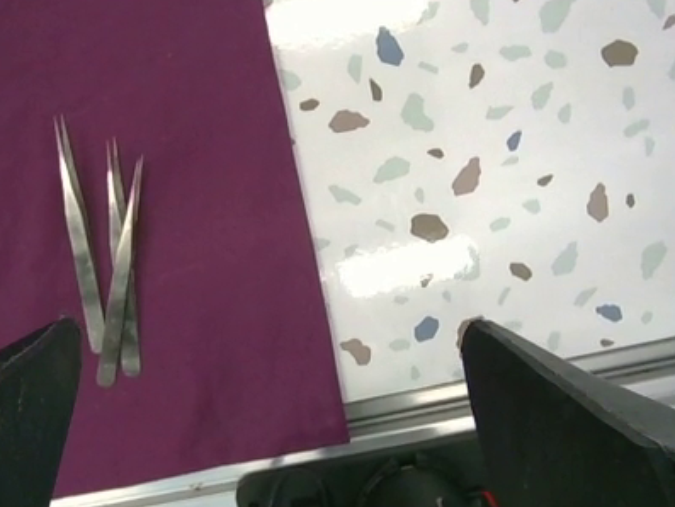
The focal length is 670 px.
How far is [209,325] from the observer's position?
36.9 cm

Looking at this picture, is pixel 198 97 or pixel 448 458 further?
pixel 448 458

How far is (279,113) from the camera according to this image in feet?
1.160

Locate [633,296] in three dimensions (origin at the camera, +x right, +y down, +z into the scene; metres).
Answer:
(0.166, 0.024, 0.391)

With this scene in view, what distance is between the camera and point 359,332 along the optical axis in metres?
0.381

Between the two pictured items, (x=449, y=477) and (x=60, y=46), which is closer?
(x=60, y=46)

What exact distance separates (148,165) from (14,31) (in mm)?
98

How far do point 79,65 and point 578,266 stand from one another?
293mm

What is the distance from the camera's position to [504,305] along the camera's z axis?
385 millimetres

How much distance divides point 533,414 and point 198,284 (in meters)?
0.274

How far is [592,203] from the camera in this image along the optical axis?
38.0 cm

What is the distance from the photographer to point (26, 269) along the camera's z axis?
353mm

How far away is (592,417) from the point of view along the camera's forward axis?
0.093m

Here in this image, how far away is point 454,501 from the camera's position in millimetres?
384

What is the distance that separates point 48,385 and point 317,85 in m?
0.262

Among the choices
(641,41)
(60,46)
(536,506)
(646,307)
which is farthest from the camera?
(646,307)

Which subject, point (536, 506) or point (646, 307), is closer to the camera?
point (536, 506)

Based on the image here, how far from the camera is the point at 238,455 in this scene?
38.2 centimetres

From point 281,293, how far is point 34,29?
0.191 m

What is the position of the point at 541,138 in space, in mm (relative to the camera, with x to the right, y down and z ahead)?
(109, -62, 371)

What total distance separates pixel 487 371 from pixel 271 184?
24.0 centimetres

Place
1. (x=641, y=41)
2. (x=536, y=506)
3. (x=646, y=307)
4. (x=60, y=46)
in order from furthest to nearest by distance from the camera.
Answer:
(x=646, y=307) → (x=641, y=41) → (x=60, y=46) → (x=536, y=506)

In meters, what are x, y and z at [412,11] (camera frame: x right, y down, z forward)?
(0.038, -0.126, 0.353)
